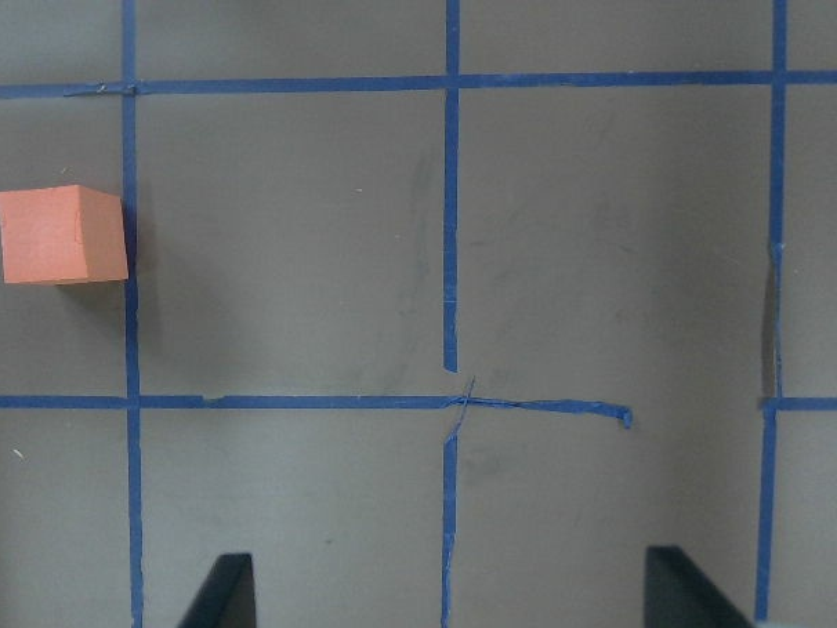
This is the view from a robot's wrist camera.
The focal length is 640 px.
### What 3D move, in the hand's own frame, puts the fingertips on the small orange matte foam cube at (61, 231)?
24.0 cm left, then 9.8 cm up, then 27.8 cm forward

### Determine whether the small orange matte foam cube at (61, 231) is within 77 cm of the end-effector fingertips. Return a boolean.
True

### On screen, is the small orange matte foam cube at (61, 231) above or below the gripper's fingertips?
Above

